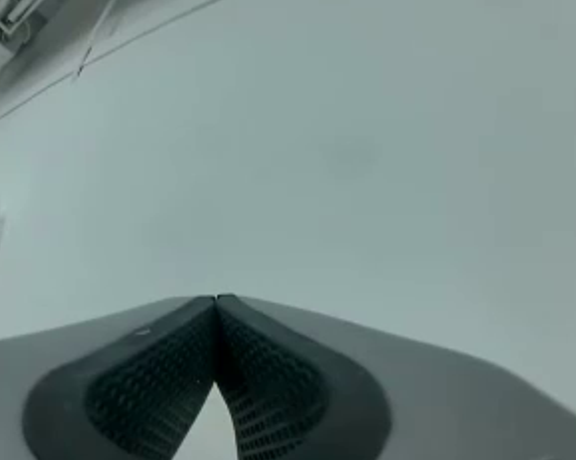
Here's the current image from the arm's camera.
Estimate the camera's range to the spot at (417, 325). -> Roughly 0.410 meters.
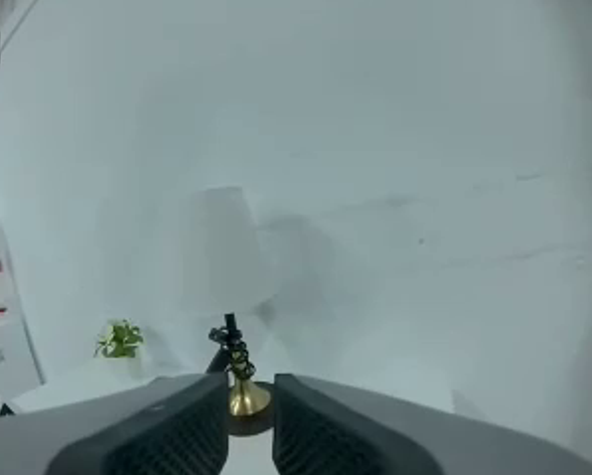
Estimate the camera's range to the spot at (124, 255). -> Roughly 0.696 meters.
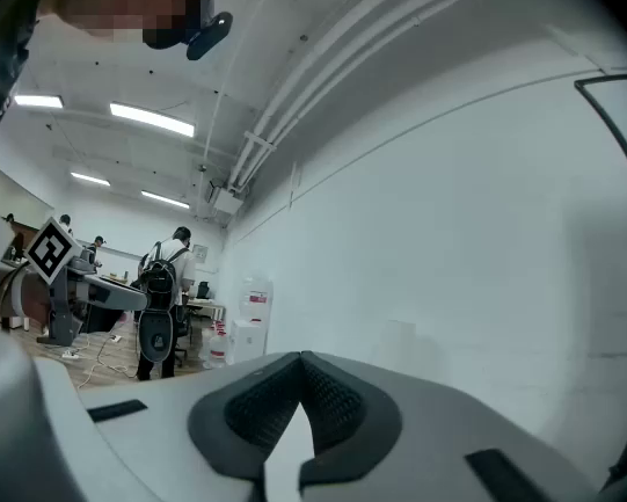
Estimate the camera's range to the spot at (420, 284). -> Roughly 0.671 meters.
